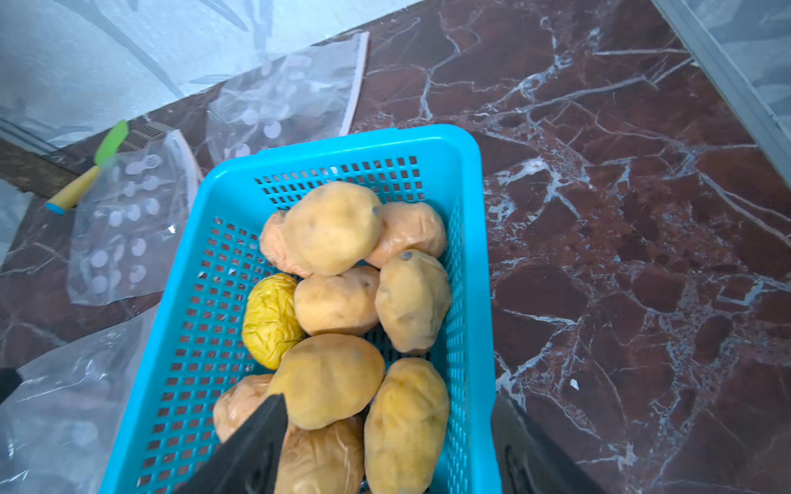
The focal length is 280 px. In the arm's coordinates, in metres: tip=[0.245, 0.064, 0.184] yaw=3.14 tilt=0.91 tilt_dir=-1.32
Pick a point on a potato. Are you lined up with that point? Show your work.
Potato: at (410, 407)
Spot straight below the gripper: (439, 391)
Error right in the image ≈ -0.019 m
Error up in the image ≈ -0.009 m
Image right, in the arm's axes = (cos(yaw), sin(yaw)) = (cos(3.14), sin(3.14)) = (-1.000, 0.002)
Image up, in the arm's axes = (-sin(yaw), cos(yaw)) = (-0.002, -1.000)
Move = error right * image right + error up * image up = -0.019 * (-1.000, 0.002) + (-0.009) * (-0.002, -1.000) = (0.019, 0.009) m
New position = tip + move = (0.245, 0.064) + (0.019, 0.009) = (0.264, 0.073) m
Length of the move = sqrt(0.019^2 + 0.009^2) = 0.021 m
Lined up (within 0.02 m)? 0.021 >= 0.02, so no
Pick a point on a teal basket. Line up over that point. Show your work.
Teal basket: at (421, 163)
Spot straight below the gripper: (439, 391)
Error right in the image ≈ 0.000 m
Error up in the image ≈ 0.168 m
Image right, in the arm's axes = (cos(yaw), sin(yaw)) = (cos(3.14), sin(3.14)) = (-1.000, 0.002)
Image up, in the arm's axes = (-sin(yaw), cos(yaw)) = (-0.002, -1.000)
Move = error right * image right + error up * image up = 0.000 * (-1.000, 0.002) + 0.168 * (-0.002, -1.000) = (0.000, -0.168) m
New position = tip + move = (0.245, 0.064) + (0.000, -0.168) = (0.245, -0.104) m
Length of the move = sqrt(0.000^2 + (-0.168)^2) = 0.168 m
Lined up to begin with (within 0.02 m)? 0.168 >= 0.02, so no
